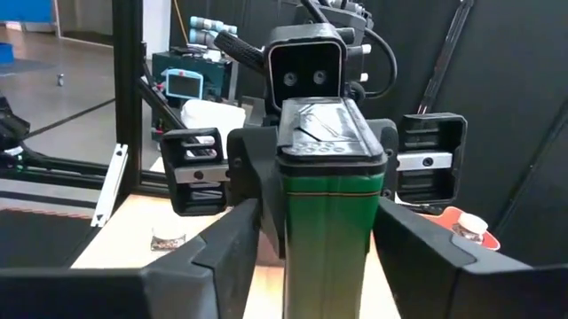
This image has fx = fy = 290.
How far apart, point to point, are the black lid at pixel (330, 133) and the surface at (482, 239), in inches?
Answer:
22.6 inches
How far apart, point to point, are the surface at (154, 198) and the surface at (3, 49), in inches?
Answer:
155.9 inches
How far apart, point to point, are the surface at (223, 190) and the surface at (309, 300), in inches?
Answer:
4.4 inches
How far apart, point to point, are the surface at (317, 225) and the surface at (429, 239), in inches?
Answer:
1.3 inches
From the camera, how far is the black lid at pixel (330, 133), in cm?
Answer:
9.3 centimetres
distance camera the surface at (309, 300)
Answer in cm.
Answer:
10.0 centimetres
